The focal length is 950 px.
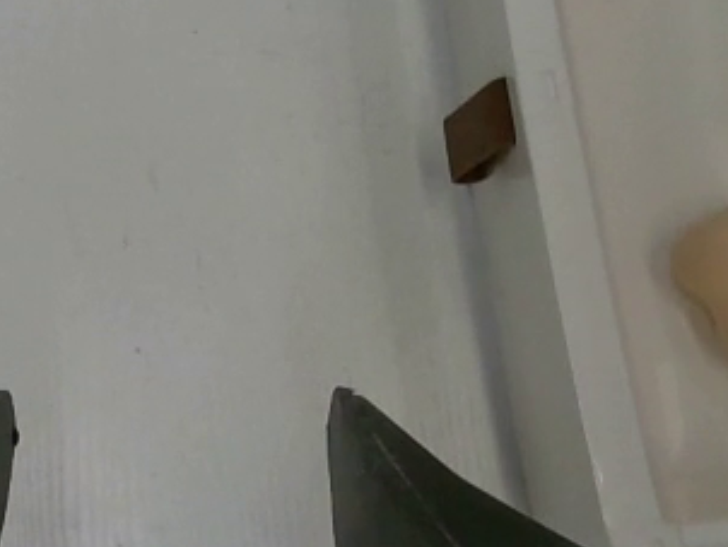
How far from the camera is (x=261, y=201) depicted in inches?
12.91

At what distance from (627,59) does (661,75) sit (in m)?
0.01

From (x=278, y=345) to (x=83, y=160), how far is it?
3.79 inches

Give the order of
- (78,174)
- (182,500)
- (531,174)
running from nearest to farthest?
(531,174)
(182,500)
(78,174)

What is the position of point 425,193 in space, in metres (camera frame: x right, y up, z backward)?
(0.020, 0.027, -0.332)

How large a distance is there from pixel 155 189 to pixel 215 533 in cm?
12.0

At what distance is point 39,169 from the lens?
1.067ft

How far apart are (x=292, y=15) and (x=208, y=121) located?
50 millimetres

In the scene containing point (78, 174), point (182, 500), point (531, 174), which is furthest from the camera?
point (78, 174)

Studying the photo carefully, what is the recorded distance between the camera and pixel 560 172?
258 millimetres

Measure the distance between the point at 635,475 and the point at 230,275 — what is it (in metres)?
0.14

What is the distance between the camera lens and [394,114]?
33.8 centimetres

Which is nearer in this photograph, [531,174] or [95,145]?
[531,174]

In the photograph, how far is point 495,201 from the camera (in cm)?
30.2

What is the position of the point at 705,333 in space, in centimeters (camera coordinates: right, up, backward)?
(10.8, -2.0, -32.4)

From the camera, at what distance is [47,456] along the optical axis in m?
0.30

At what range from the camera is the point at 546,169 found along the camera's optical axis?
0.845 feet

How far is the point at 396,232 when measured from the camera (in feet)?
1.08

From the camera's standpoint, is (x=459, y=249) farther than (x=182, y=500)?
Yes

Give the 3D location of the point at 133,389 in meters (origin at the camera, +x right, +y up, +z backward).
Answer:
(-0.078, -0.039, -0.310)

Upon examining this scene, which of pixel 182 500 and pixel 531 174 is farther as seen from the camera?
pixel 182 500

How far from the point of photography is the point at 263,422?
0.31 metres
